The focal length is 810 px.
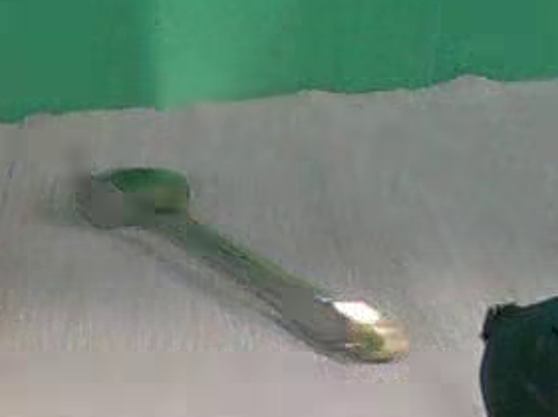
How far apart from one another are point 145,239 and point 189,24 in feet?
0.506

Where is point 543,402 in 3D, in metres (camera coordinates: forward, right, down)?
(0.089, 0.028, 0.021)

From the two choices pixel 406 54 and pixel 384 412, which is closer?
pixel 384 412

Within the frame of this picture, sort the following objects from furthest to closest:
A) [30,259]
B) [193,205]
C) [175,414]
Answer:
[193,205] → [30,259] → [175,414]

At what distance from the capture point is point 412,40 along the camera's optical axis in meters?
0.489

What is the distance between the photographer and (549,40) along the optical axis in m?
0.503

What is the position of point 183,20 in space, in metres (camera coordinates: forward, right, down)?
(0.457, -0.055, -0.105)

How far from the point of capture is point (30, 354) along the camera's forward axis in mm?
292

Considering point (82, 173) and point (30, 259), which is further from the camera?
point (82, 173)

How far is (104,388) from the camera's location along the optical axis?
0.277 meters

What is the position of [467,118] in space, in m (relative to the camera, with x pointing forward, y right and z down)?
(0.469, 0.102, -0.049)

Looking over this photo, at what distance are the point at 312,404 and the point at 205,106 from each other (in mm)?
246

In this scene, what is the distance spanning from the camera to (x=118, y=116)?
468 millimetres

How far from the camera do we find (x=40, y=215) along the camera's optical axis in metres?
0.377

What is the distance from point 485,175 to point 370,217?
71 mm

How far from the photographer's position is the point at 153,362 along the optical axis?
0.291 meters

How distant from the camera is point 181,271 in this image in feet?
1.114

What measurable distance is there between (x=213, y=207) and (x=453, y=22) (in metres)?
0.196

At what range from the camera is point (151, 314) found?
0.314 meters

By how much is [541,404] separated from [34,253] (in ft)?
0.964

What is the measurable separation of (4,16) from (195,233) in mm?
180

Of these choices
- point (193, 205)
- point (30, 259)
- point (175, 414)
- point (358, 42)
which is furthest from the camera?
point (358, 42)
